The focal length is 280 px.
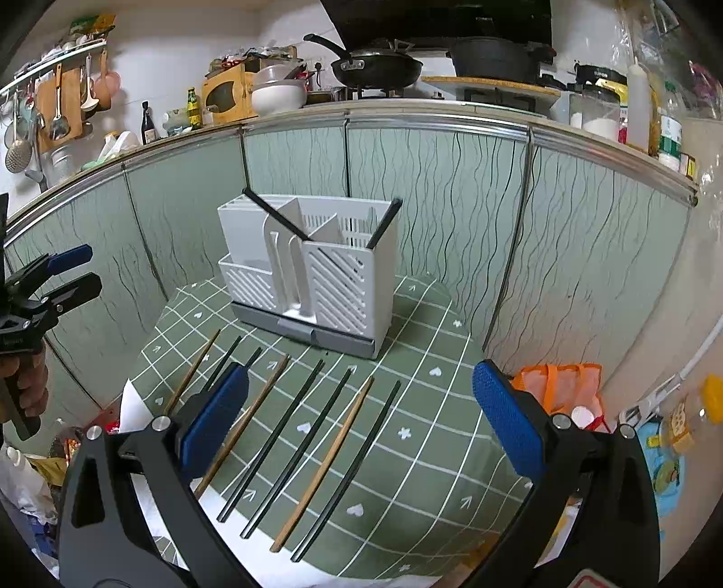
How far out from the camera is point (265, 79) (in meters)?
0.68

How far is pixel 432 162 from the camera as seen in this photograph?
1.867 feet

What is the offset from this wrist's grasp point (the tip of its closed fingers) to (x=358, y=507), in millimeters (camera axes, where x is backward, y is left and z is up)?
(-74, 1, -169)

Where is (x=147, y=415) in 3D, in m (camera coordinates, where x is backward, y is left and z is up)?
(-0.267, 0.286, -0.172)

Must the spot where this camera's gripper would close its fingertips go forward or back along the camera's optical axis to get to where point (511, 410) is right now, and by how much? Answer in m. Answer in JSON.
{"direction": "back", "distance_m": 0.052}

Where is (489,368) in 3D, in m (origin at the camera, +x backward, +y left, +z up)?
(-0.100, -0.053, -0.032)

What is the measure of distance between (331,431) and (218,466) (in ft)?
0.45

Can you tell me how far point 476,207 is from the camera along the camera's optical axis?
56.7 cm

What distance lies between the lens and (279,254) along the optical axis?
1.018ft

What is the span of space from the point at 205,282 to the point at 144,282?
39.0cm

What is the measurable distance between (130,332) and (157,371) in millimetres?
542

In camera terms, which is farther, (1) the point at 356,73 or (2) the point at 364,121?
(1) the point at 356,73

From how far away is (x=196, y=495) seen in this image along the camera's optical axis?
194 mm

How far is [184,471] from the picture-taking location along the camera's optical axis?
52 mm

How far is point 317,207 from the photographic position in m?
0.35

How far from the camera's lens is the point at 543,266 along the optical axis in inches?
20.65

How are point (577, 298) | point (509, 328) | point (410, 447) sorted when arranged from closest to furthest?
point (410, 447) < point (577, 298) < point (509, 328)

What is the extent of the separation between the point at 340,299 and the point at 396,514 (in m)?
0.24

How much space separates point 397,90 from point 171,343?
0.99m

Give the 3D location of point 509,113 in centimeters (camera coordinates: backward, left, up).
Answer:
(-41.8, -30.7, 35.7)

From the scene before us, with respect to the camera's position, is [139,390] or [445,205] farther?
[445,205]

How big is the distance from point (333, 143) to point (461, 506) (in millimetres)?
787

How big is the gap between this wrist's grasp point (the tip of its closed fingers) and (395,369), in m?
0.23

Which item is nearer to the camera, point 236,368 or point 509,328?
point 236,368

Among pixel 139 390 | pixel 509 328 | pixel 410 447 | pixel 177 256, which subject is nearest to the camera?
pixel 410 447

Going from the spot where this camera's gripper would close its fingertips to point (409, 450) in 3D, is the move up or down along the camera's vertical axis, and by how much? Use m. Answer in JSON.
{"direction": "down", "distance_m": 0.132}

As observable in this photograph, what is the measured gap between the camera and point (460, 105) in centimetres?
46.5
